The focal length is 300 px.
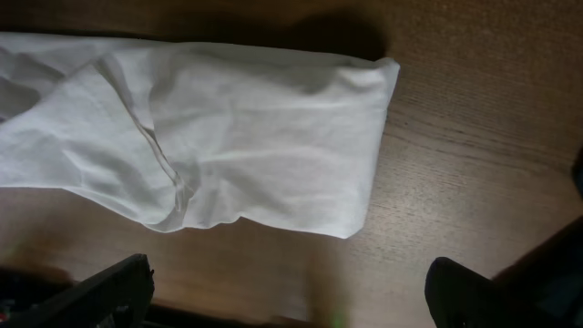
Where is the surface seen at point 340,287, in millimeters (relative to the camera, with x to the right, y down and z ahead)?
(61, 149, 352)

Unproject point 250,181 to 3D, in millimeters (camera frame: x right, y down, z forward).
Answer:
(-32, 16, 248)

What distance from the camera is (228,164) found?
0.808 feet

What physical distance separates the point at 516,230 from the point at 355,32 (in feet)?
0.822

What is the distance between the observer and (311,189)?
238 millimetres

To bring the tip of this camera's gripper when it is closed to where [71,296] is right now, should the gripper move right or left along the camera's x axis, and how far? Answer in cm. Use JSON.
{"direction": "left", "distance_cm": 4.8}

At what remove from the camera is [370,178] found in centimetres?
23.2

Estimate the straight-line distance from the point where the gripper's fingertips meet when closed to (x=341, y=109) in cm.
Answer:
12.9

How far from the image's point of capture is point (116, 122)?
24.6cm

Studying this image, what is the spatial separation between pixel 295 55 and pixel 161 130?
116 millimetres

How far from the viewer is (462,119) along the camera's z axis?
0.788ft

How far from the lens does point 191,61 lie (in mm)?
205

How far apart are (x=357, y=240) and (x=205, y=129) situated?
0.195 meters

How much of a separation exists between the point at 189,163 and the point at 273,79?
0.106 meters

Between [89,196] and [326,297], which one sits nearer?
[89,196]

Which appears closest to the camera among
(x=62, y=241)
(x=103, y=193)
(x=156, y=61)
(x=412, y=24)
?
(x=412, y=24)

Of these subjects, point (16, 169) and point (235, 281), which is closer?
point (16, 169)

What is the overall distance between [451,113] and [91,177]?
31.4cm

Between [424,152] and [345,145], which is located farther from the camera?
[424,152]

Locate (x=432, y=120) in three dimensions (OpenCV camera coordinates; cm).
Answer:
(11.8, -3.5, 24.3)

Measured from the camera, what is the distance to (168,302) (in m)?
0.396

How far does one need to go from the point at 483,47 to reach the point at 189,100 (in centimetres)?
21.7

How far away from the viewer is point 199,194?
25.6 centimetres

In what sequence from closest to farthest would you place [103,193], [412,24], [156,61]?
[412,24] < [156,61] < [103,193]

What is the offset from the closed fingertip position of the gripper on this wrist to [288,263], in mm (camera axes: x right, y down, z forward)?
(0, 81, 245)

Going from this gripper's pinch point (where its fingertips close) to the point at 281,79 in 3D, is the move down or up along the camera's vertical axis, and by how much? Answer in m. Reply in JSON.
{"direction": "up", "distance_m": 0.090}

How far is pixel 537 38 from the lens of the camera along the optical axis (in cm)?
20.7
